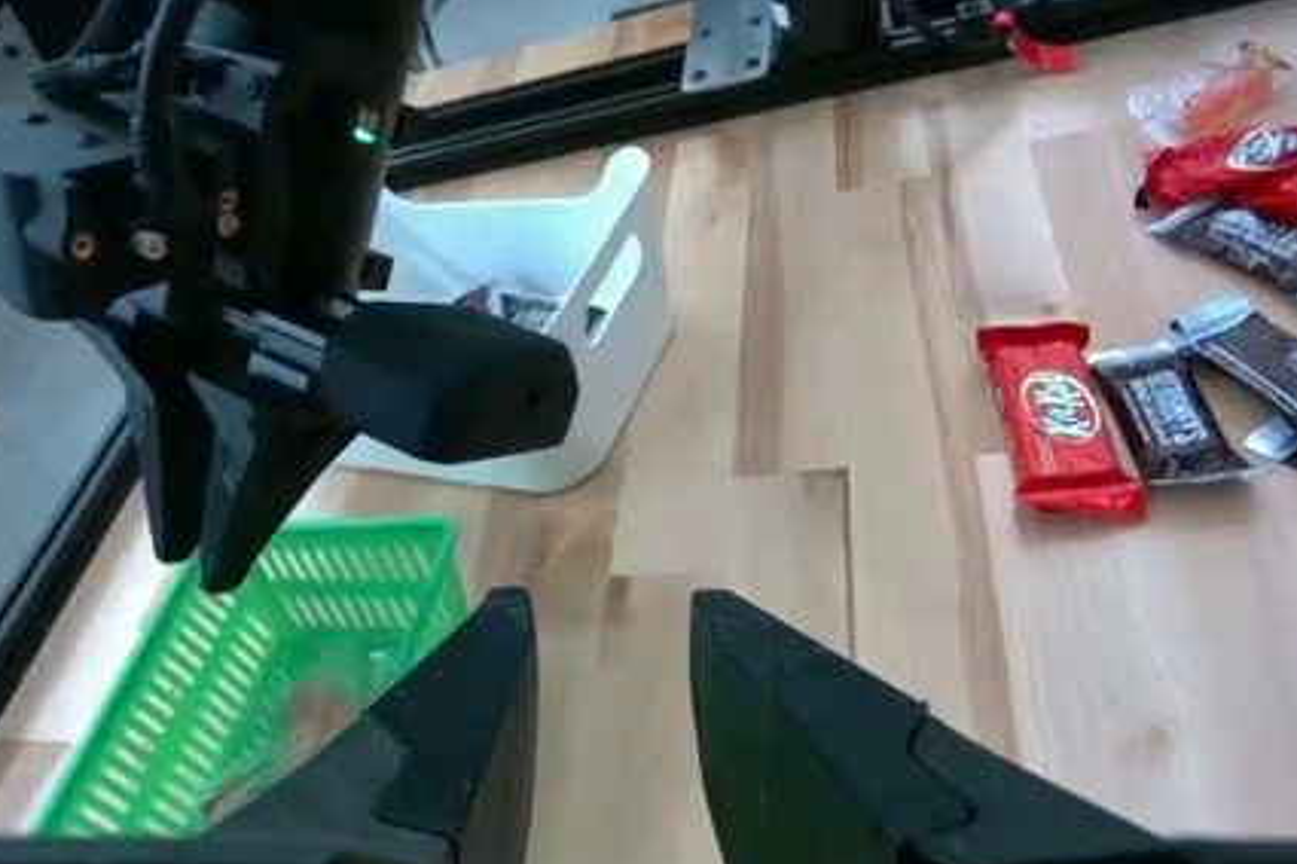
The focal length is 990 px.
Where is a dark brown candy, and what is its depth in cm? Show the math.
Position in the image: (1176, 444)
Endpoints: (1123, 439), (1202, 399)
Apparent size = sqrt((1202 - 1123)^2 + (439 - 399)^2) = 89 px
Real size ≈ 2.9 cm
Distance from the camera = focal length * real size / apparent size = 990 * 2.9 / 89 = 32.3 cm
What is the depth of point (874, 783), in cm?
6.5
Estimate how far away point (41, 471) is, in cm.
224.6
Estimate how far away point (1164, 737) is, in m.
0.27
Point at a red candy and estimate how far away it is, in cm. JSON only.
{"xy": [1075, 480], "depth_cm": 32.1}
